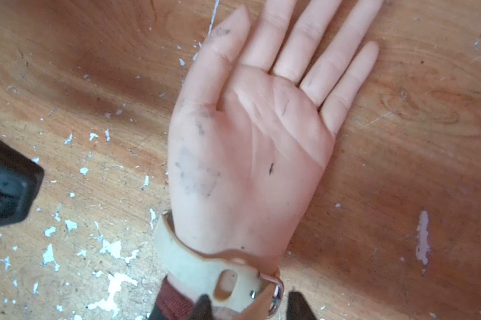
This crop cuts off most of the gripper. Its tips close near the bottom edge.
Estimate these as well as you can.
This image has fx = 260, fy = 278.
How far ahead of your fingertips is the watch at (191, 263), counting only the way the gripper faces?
Approx. 26 millimetres.
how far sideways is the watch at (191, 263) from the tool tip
Left 28 millimetres.
